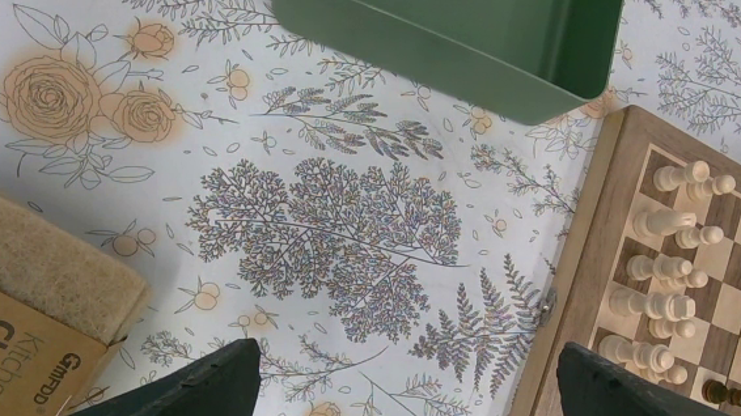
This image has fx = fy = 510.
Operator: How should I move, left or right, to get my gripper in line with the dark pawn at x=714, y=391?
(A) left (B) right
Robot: (B) right
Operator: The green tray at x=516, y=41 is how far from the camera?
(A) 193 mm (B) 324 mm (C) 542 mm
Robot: (B) 324 mm
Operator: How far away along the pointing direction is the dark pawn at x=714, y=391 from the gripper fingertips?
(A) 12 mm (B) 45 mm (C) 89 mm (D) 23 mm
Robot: (C) 89 mm
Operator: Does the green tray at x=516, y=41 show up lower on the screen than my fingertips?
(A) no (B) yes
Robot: (A) no
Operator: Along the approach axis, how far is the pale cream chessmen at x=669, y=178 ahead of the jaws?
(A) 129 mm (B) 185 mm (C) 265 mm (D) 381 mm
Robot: (B) 185 mm
